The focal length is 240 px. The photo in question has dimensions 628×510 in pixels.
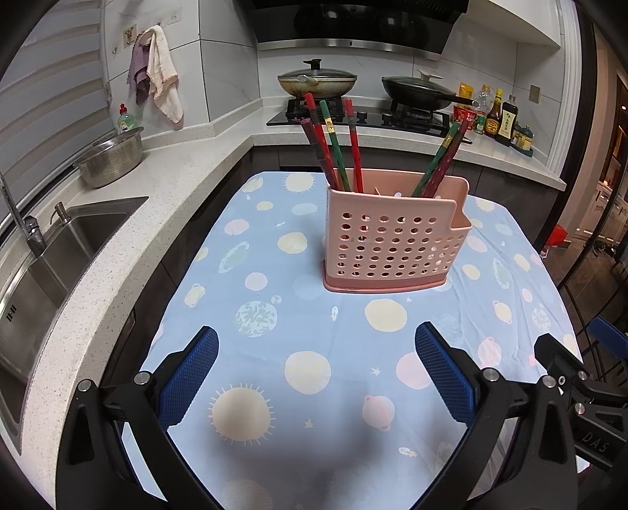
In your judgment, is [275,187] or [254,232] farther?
[275,187]

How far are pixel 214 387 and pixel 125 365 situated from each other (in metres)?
0.15

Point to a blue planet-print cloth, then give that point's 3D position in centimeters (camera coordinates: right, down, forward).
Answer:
(306,353), at (-0.9, 11.0, 25.3)

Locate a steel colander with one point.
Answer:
[112, 158]

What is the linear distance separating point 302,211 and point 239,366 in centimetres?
29.7

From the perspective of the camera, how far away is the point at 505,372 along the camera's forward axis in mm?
210

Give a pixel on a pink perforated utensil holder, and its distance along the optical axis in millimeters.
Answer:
(388, 243), 260 millimeters

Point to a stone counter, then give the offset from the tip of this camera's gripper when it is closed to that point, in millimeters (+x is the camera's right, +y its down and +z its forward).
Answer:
(132,222), offset (-329, -94, 214)

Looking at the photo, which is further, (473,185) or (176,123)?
(473,185)

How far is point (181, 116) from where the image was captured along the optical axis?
0.62 meters

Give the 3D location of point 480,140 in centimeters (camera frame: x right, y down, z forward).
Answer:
(72.1, -49.5, 77.8)

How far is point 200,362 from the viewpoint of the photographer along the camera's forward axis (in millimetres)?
83

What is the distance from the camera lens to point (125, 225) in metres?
0.34

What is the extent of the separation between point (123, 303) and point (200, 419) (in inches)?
7.14

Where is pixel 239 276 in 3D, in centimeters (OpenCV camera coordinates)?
(-10.6, 3.1, 32.9)

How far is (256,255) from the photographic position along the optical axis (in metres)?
0.36

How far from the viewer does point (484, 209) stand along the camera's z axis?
1.525 feet

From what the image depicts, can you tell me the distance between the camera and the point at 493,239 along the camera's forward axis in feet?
1.29

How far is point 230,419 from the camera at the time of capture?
194mm

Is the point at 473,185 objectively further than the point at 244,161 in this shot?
Yes

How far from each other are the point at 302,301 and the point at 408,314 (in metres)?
0.14

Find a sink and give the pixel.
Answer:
[47, 267]
